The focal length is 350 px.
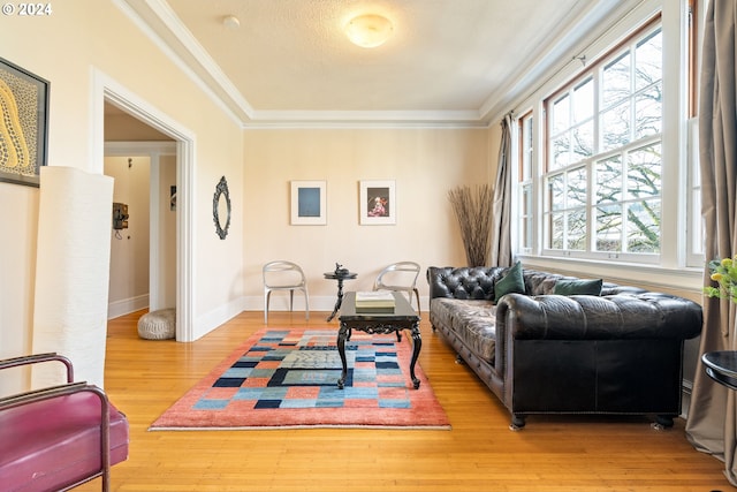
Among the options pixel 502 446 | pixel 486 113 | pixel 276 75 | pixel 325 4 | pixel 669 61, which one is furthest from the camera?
pixel 486 113

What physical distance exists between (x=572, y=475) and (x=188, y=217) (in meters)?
3.82

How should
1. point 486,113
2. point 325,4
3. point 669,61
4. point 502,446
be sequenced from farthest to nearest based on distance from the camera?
point 486,113
point 325,4
point 669,61
point 502,446

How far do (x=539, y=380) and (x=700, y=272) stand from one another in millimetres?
1181

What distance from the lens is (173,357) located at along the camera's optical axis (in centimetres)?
322

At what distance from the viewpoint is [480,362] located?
2.43 meters

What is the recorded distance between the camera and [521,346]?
1.91 meters

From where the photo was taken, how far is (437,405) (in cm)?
226

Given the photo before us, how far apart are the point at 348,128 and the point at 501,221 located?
104 inches

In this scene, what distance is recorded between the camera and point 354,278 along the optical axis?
4.80m

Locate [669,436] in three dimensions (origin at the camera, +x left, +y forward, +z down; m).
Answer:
(-1.68, 1.92, 1.06)

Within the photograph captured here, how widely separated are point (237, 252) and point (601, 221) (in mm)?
4556

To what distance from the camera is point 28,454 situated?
3.45 feet

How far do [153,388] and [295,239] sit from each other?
305 cm

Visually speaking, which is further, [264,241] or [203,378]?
[264,241]

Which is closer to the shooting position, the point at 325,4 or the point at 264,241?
the point at 325,4

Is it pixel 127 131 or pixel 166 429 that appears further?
pixel 127 131

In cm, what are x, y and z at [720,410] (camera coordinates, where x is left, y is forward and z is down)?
(-181, 178, 85)

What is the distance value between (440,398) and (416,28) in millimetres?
3085

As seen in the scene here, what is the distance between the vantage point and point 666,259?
7.48 feet

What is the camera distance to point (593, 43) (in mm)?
2973

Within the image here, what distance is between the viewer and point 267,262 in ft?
17.5

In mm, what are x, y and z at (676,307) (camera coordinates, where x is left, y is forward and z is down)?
(-1664, 1864, 330)
